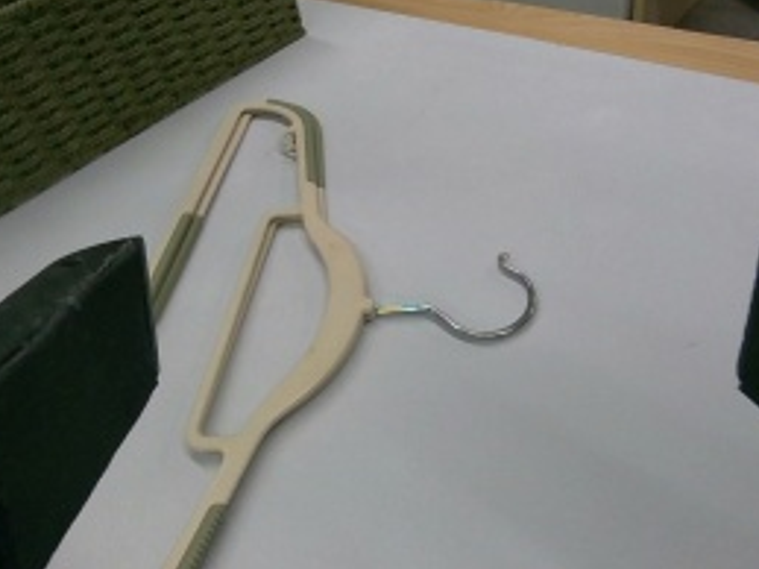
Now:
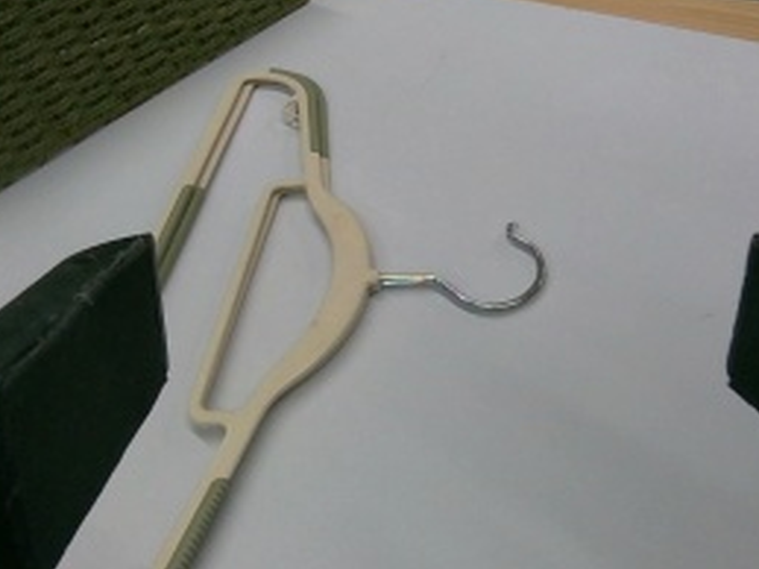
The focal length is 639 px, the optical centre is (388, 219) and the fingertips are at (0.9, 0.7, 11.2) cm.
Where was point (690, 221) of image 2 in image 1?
[676, 251]
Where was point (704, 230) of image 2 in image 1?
[691, 260]
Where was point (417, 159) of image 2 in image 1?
[411, 190]
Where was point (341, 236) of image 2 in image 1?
[337, 264]
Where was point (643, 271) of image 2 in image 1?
[631, 300]
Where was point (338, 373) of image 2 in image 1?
[334, 400]
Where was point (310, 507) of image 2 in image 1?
[307, 532]
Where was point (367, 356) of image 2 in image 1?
[363, 382]
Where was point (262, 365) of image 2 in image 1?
[259, 391]
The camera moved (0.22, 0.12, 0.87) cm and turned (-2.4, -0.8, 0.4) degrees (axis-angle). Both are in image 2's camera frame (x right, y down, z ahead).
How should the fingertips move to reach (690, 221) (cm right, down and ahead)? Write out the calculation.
Match in image 1: (676, 251)
Lens distortion: small
Without the rotation = (676, 251) rotated by (2.4, 0.8, -0.4) degrees = (687, 222)
Disparity in x = 687 − 690 = -3 px, too small to triangulate
Depth ≈ 30.3 cm
Right of the camera = (x − centre x) × depth ÷ focal length = (690 − 388) × 30.3 ÷ 639 = 14.3 cm
Down from the camera = (y − centre y) × depth ÷ focal length = (221 − 219) × 30.3 ÷ 639 = 0.1 cm
From the fingertips = (right, down, depth) − fingertips = (14.3, 0.1, 30.3) − (0.9, 0.7, 11.2) = (13.4, -0.6, 19.1) cm
Is that point where the fingertips would close? no
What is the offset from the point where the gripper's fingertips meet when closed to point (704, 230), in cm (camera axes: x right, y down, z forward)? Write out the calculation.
Match in image 1: (691, 260)
Lens distortion: small
Without the rotation = (691, 260) rotated by (2.4, 0.8, -0.4) degrees = (702, 231)
Disparity in x = 702 − 704 = -2 px, too small to triangulate
Depth ≈ 29.7 cm
Right of the camera = (x − centre x) × depth ÷ focal length = (704 − 388) × 29.7 ÷ 639 = 14.7 cm
Down from the camera = (y − centre y) × depth ÷ focal length = (230 − 219) × 29.7 ÷ 639 = 0.5 cm
From the fingertips = (right, down, depth) − fingertips = (14.7, 0.5, 29.7) − (0.9, 0.7, 11.2) = (13.8, -0.2, 18.5) cm
Is that point where the fingertips would close? no
